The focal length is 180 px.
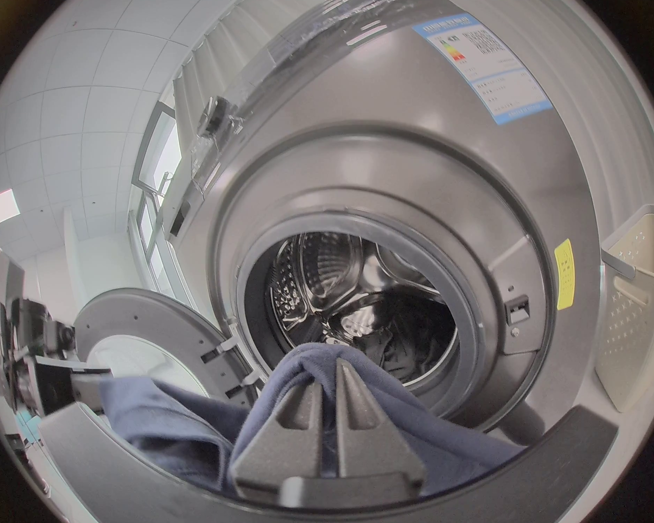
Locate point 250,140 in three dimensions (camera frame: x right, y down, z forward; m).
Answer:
(-0.082, -0.130, 0.164)

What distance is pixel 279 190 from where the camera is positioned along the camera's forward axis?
175mm

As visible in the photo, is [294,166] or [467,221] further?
[294,166]

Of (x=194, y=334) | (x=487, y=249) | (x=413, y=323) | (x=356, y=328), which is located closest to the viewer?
(x=487, y=249)

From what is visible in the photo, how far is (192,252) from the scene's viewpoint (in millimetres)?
281

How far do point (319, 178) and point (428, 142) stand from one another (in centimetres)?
9.4

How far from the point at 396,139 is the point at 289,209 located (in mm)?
115

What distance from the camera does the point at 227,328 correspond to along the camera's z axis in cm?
30.4

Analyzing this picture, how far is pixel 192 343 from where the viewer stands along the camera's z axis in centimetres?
24.0

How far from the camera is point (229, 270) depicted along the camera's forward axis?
25.3 cm

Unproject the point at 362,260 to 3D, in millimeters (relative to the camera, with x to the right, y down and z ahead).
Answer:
(87, -2, 442)

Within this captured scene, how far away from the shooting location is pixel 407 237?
0.131m

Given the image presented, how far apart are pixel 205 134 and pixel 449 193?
10.73 inches

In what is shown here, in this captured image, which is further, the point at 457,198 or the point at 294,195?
the point at 294,195

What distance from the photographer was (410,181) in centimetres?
12.2

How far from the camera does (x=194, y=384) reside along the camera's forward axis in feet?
0.739

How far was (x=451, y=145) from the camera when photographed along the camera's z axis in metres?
0.097

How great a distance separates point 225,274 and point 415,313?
0.394 m

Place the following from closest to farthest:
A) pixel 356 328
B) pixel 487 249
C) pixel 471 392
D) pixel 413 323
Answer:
pixel 487 249
pixel 471 392
pixel 413 323
pixel 356 328

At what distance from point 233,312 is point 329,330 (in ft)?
1.124

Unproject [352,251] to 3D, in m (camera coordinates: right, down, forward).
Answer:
(0.063, -0.026, 0.454)

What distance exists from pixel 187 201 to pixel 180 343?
0.236 m

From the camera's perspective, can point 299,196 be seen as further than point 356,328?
No
